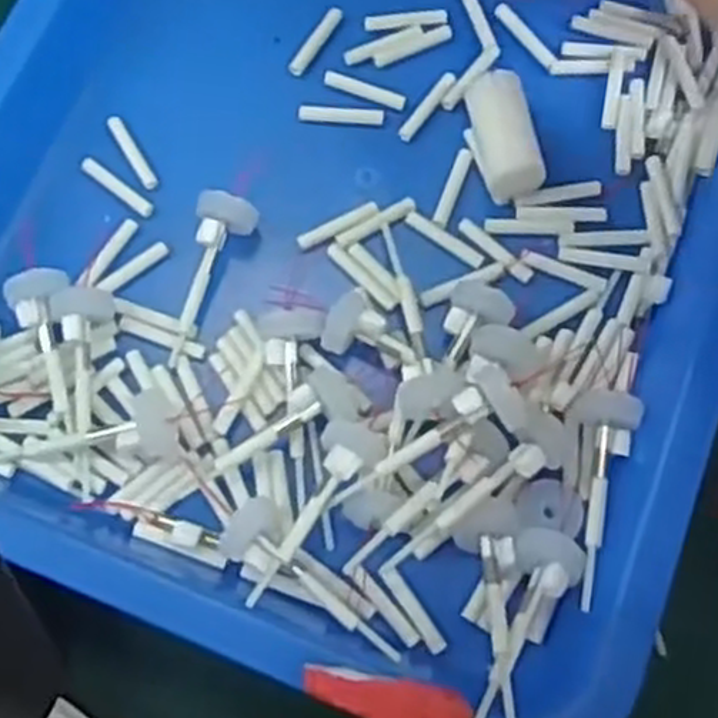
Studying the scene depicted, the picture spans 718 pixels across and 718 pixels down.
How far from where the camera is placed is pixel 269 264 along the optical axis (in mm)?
356

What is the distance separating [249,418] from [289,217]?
0.075 meters

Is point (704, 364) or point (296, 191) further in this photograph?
point (296, 191)

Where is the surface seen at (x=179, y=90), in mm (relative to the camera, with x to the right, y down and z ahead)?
(-66, -99, 376)

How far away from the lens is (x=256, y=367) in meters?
0.338

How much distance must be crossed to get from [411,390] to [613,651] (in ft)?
0.313

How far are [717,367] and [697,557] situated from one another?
0.272 ft

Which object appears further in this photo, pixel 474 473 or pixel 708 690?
pixel 708 690

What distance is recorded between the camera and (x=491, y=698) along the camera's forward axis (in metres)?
0.289

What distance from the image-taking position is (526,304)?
0.352 meters

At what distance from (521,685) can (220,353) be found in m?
0.140

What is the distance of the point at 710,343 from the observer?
12.63 inches

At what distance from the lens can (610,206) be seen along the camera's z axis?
363mm

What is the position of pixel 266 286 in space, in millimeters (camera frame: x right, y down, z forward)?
(-32, -25, 354)

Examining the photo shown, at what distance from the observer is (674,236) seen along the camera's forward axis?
356mm

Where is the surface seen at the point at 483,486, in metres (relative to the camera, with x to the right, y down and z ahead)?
(0.037, 0.038, 0.317)

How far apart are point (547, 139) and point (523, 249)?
1.78 inches

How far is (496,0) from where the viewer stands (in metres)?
0.385

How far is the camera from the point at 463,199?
36.4 cm

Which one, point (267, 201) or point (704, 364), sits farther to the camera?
point (267, 201)

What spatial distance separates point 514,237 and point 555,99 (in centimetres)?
5.8
